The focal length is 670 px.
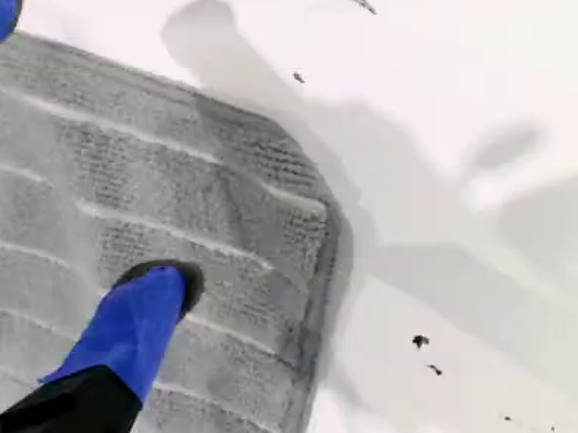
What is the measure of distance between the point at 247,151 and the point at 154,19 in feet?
0.132

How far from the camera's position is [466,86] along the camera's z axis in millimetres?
156

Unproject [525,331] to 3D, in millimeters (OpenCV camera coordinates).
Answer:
(59, 29, 175)

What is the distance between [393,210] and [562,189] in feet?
0.125

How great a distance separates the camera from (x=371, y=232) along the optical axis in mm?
175

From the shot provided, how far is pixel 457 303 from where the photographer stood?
177mm

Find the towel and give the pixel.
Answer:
[195,195]

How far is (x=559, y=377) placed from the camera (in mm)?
176

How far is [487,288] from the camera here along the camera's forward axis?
173 mm

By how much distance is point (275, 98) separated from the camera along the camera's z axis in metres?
0.165

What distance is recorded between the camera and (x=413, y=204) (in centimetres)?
17.0

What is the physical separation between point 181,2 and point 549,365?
12.9 cm

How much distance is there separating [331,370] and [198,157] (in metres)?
0.070

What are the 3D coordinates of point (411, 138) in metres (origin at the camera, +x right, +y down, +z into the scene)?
(0.029, -0.019, 0.164)

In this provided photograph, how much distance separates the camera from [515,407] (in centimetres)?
18.1
